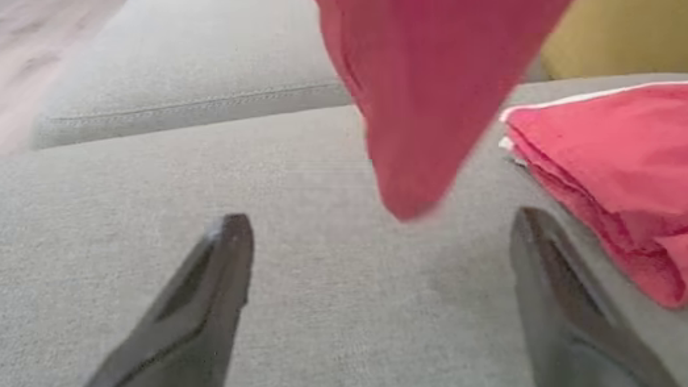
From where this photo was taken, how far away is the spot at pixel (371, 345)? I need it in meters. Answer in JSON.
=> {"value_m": 0.249}
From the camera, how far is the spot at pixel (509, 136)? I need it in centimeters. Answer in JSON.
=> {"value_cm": 36.0}
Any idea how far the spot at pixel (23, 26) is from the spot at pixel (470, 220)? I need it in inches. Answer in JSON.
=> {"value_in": 100.3}
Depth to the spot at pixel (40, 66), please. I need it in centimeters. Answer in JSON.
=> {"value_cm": 198.0}
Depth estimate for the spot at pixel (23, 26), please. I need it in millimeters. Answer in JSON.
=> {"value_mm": 2440}
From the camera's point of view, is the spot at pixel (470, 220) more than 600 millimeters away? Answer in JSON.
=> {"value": false}
